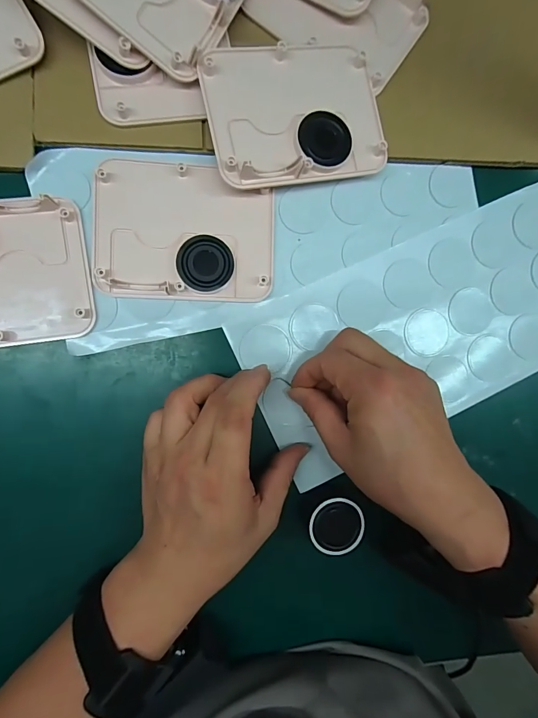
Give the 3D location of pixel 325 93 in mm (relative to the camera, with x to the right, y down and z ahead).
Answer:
(41, -193, 273)

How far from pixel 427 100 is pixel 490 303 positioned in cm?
16.7

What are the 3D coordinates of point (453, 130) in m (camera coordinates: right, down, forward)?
(0.146, -0.181, 0.297)

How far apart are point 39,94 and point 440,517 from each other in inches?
14.49

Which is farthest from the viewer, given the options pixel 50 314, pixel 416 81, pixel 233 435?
pixel 416 81

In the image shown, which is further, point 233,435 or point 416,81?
point 416,81

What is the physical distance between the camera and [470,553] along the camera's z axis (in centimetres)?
20.6

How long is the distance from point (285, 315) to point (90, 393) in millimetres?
151

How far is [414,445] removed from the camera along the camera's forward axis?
0.21m

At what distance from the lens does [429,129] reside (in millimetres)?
295

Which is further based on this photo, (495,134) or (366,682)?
(495,134)

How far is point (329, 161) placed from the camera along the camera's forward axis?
0.27 meters

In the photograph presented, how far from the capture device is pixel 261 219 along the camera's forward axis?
10.98 inches

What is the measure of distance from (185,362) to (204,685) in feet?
0.70

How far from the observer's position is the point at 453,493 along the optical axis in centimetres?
20.9

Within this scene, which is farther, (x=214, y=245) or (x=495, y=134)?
(x=495, y=134)

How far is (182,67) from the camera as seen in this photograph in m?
0.25

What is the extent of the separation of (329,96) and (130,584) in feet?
1.15

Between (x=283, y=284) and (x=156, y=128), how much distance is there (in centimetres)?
14.1

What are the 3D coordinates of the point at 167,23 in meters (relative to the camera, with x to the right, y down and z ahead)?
(-0.066, -0.221, 0.247)

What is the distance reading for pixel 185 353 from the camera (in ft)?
0.90

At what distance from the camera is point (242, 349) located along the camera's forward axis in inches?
11.03

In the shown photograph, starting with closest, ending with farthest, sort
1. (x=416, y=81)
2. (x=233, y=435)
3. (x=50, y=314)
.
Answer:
(x=233, y=435) → (x=50, y=314) → (x=416, y=81)
